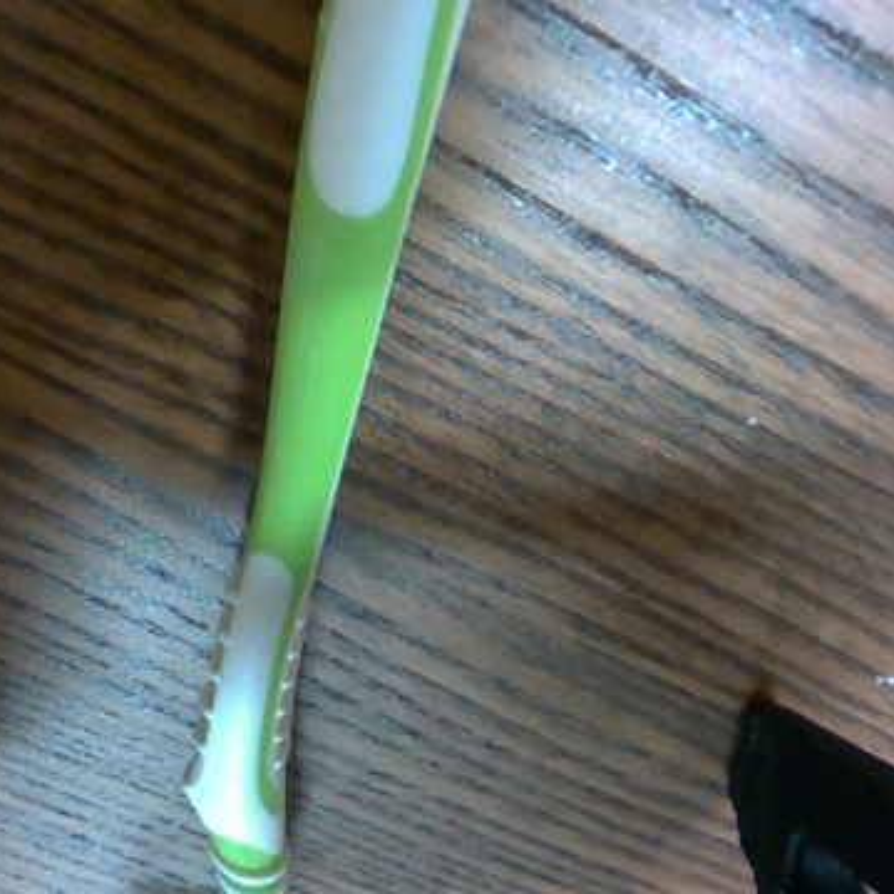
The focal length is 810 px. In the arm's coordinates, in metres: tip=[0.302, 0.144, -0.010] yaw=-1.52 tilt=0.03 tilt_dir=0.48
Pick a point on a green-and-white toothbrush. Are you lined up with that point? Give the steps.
Green-and-white toothbrush: at (388, 38)
Spot straight below the gripper: (337, 734)
Offset right in the image ≈ 0.003 m
Offset up in the image ≈ 0.074 m
Image right, in the arm's axes = (cos(yaw), sin(yaw)) = (cos(-1.52), sin(-1.52)) = (0.051, -0.999)
Image up, in the arm's axes = (-sin(yaw), cos(yaw)) = (0.999, 0.051)
Move = offset right × image right + offset up × image up = 0.003 × (0.051, -0.999) + 0.074 × (0.999, 0.051) = (0.074, 0.001) m
Target = tip + move = (0.302, 0.144) + (0.074, 0.001) = (0.376, 0.145) m
Length of the move = √(0.074² + 0.001²) = 0.074 m
Lined up (within 0.02 m)? 0.074 ≥ 0.02, so no
